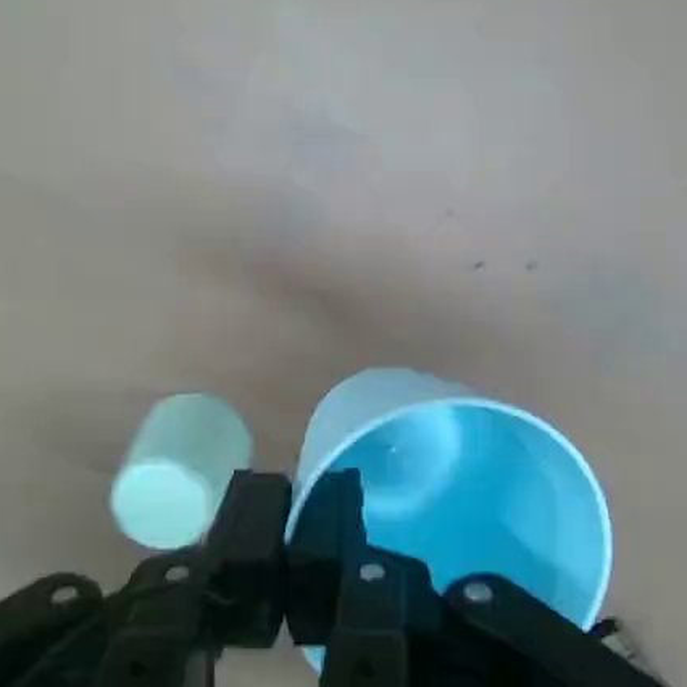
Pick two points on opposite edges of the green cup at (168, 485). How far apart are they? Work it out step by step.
Real size ≈ 10.3 cm
Edge pixels: (134, 539), (223, 400)
Size in pixels = √((223 - 134)² + (539 - 400)²) = 165 px
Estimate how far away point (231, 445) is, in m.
0.395
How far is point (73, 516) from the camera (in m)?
0.438
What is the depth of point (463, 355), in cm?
40.3
